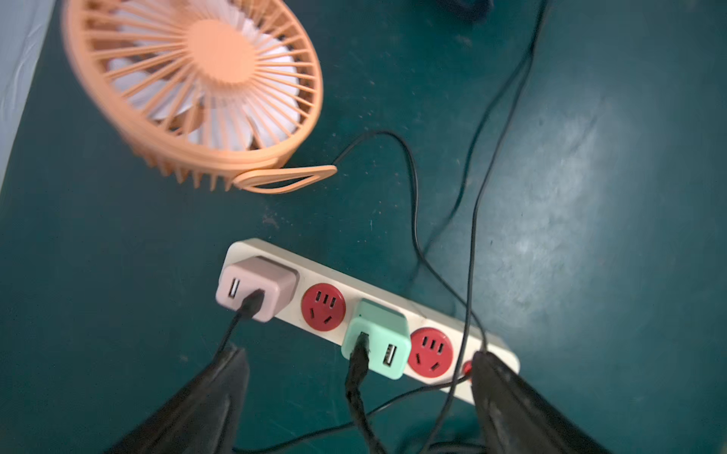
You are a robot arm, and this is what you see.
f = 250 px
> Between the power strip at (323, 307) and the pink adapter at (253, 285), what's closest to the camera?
Pretty sure it's the pink adapter.
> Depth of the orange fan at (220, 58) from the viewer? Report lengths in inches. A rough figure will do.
The depth is 6 in.
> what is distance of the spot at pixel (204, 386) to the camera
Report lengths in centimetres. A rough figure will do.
About 8 cm from the camera.
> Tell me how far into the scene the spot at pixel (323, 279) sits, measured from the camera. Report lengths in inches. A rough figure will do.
Roughly 8 in from the viewpoint.
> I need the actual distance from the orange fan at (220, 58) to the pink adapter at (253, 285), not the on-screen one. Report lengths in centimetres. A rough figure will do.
roughly 13 cm
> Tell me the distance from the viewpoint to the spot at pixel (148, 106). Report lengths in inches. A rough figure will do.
Approximately 5 in.
